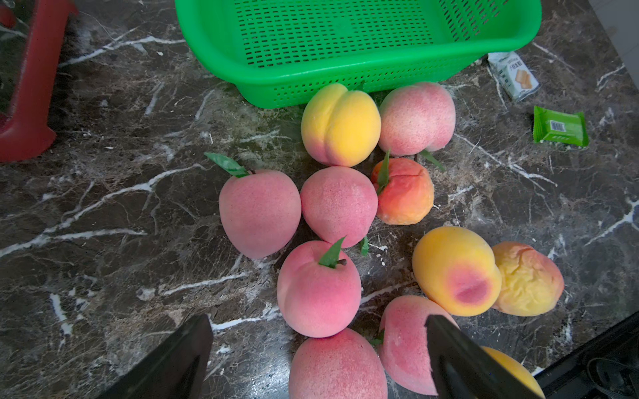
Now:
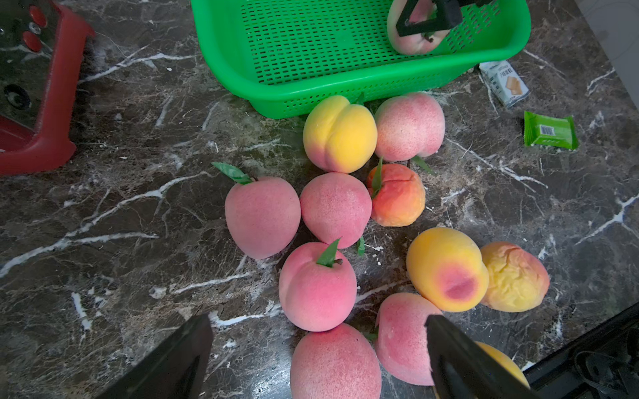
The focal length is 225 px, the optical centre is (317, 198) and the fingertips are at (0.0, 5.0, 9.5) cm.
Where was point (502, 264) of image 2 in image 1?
[514, 266]
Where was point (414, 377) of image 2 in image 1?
[422, 387]
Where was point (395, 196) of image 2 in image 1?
[403, 192]
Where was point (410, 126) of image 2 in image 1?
[420, 118]
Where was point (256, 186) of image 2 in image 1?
[253, 179]
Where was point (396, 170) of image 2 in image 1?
[404, 164]
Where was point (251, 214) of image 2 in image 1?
[247, 209]
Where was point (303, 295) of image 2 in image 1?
[303, 298]
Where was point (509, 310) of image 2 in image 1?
[521, 314]
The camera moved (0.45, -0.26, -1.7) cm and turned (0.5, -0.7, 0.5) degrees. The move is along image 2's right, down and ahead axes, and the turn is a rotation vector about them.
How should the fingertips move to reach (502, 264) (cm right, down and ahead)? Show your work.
In image 1: (514, 266)
Lens distortion: small
With the camera's turn undone = (514, 266) rotated by (-0.5, 0.7, -0.5) degrees = (520, 267)
Parallax in x = 520 - 502 = 18 px
Pixels from centre = 520 - 317 = 203 px
Depth = (focal length × move right - pixels from centre × move ahead) / parallax = (225 × 0.45 - 203 × (-1.7)) / 18 = (101.25 - (-345.1)) / 18 = 446.35 / 18 = 24.8 cm
Right of the camera ≈ 20.5 cm
Down from the camera ≈ 6.8 cm
From the fingertips = (right, down, depth) - fingertips = (20.5, 6.8, 24.8) - (0.0, 5.0, 9.5) = (20.5, 1.8, 15.3) cm
Between the fingers? no
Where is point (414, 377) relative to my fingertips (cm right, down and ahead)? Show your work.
In image 1: (422, 387)
Lens distortion: small
With the camera's turn undone = (422, 387) rotated by (-0.5, 0.7, -0.5) degrees = (428, 391)
Parallax in x = 428 - 414 = 14 px
Pixels from centre = 428 - 317 = 111 px
Depth = (focal length × move right - pixels from centre × move ahead) / parallax = (225 × 0.45 - 111 × (-1.7)) / 14 = (101.25 - (-188.7)) / 14 = 289.95 / 14 = 20.7 cm
Right of the camera ≈ 9.0 cm
Down from the camera ≈ 15.5 cm
From the fingertips = (right, down, depth) - fingertips = (9.0, 15.5, 20.7) - (0.0, 5.0, 9.5) = (9.0, 10.5, 11.2) cm
Between the fingers? no
